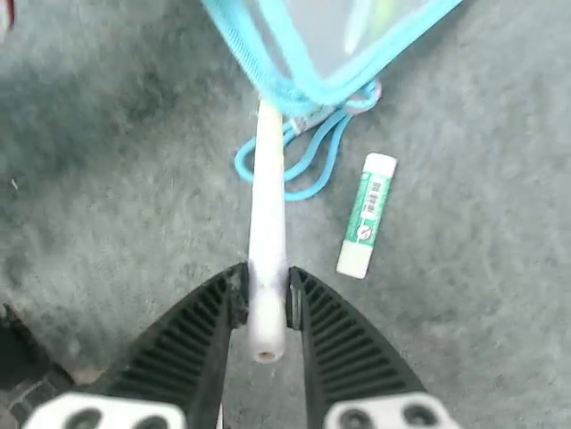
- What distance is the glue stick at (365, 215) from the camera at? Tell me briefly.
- Roughly 0.265 metres.
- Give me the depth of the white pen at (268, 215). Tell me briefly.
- It's 0.154 metres away.
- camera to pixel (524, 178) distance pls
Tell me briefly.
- Estimated at 0.300 metres.
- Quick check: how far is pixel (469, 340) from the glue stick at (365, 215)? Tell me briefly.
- Estimated: 0.128 metres.
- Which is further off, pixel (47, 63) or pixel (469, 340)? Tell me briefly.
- I think pixel (469, 340).
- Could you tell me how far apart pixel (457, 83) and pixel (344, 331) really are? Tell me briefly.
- roughly 0.244 metres
